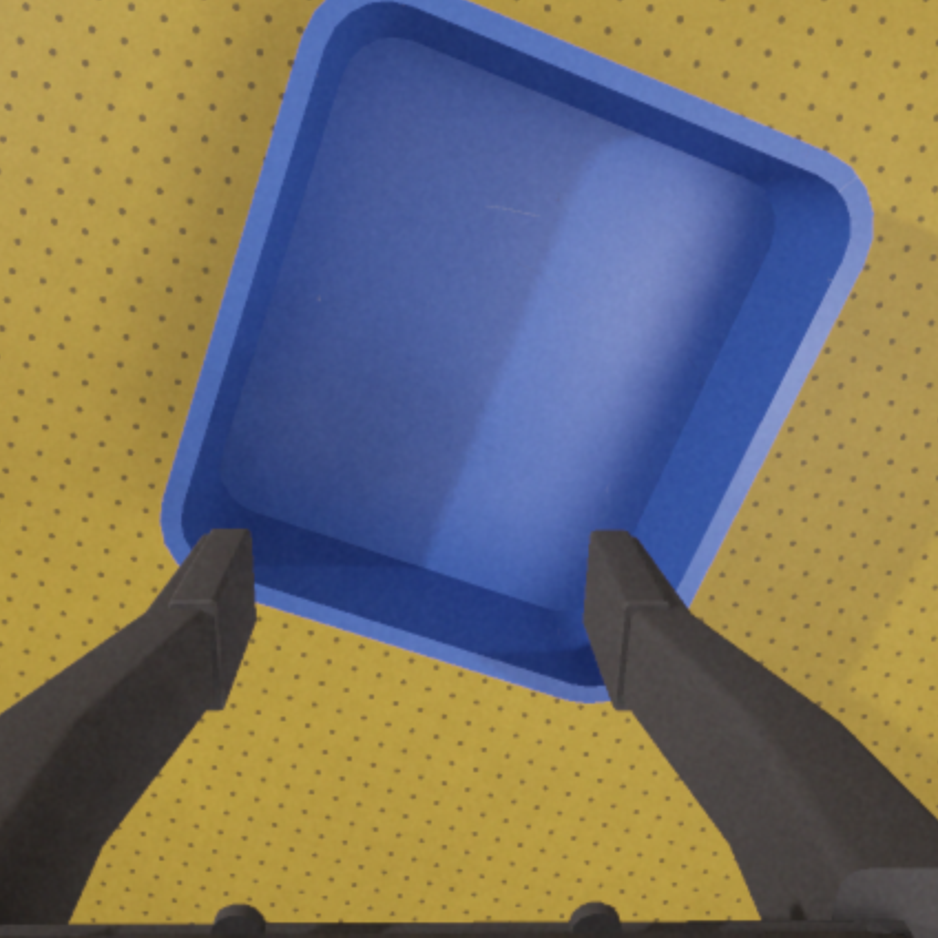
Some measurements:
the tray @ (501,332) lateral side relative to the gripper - right
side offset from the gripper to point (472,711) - right: 0.6 inches
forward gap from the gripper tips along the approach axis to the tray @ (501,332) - 2.9 inches
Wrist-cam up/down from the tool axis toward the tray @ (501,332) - up
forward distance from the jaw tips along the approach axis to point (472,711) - 2.9 inches
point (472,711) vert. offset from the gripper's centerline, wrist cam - down: 3.6 inches
